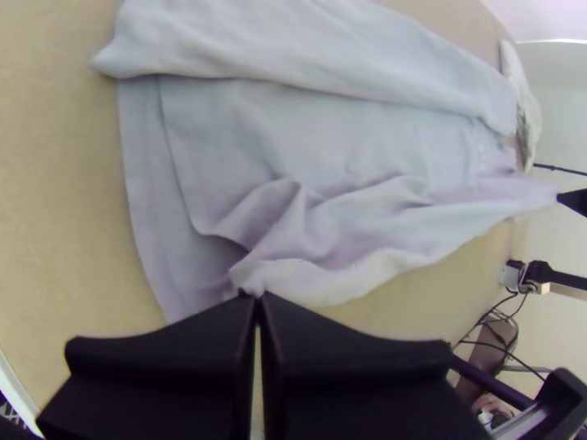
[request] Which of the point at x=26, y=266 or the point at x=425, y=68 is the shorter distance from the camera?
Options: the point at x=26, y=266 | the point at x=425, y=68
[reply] the point at x=26, y=266
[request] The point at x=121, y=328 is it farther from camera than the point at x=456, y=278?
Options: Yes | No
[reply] No
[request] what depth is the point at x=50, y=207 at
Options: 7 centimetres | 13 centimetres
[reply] 13 centimetres
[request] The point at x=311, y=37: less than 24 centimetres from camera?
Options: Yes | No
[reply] Yes
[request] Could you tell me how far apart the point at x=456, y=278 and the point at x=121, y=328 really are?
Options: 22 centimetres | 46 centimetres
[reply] 46 centimetres
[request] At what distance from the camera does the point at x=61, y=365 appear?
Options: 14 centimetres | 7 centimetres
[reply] 14 centimetres
